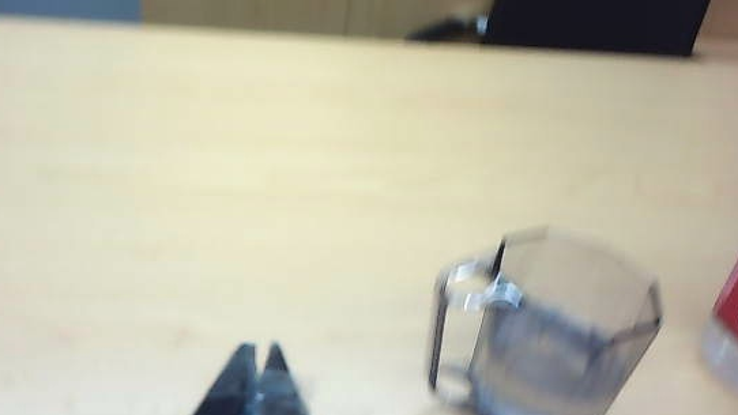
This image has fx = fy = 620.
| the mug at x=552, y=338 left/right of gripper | right |
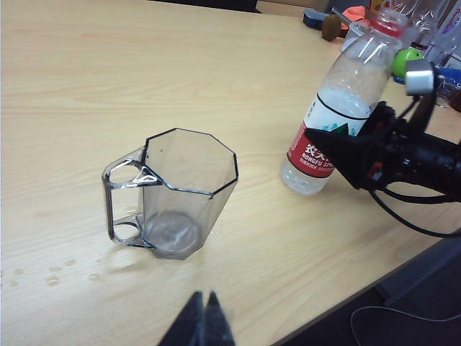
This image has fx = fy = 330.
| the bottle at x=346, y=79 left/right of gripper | right |
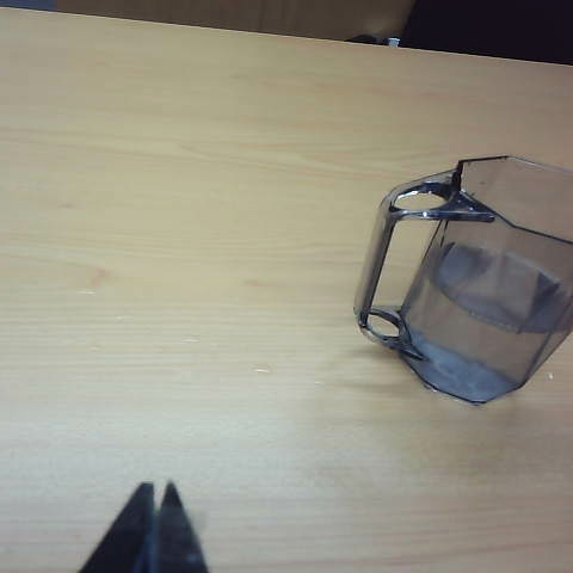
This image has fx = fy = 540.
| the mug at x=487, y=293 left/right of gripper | right |
